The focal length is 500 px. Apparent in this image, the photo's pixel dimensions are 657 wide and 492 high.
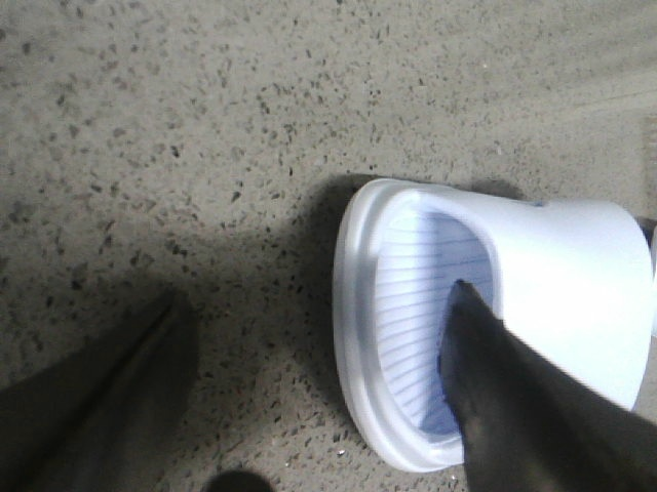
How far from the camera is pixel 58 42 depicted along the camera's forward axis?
11.2 cm

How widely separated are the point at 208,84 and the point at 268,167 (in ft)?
0.09

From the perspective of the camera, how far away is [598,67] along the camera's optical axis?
33.5cm

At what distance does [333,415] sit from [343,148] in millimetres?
88

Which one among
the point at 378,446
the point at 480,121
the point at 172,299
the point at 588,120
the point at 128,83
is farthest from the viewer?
the point at 588,120

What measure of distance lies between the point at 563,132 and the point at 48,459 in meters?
0.30

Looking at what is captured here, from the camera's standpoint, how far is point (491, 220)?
0.16m

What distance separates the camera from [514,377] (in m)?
0.09

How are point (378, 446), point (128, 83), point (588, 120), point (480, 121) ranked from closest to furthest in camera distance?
1. point (128, 83)
2. point (378, 446)
3. point (480, 121)
4. point (588, 120)

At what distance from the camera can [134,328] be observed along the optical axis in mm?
90

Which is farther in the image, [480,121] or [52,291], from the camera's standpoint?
[480,121]

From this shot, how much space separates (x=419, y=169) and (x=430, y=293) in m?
0.06

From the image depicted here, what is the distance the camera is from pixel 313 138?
0.16m

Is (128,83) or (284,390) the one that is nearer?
(128,83)

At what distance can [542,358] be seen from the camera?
88mm

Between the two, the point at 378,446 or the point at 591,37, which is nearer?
the point at 378,446

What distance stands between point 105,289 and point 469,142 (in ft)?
0.54

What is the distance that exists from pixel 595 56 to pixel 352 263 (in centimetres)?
28.3

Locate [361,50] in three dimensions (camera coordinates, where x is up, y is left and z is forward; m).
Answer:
(0.061, -0.012, 0.179)

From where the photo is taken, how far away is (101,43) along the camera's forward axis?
11.9 centimetres

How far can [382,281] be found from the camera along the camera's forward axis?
0.15 meters

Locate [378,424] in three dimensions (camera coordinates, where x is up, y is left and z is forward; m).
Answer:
(-0.057, -0.014, 0.143)

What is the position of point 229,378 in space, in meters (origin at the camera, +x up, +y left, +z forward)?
(-0.042, 0.027, 0.137)
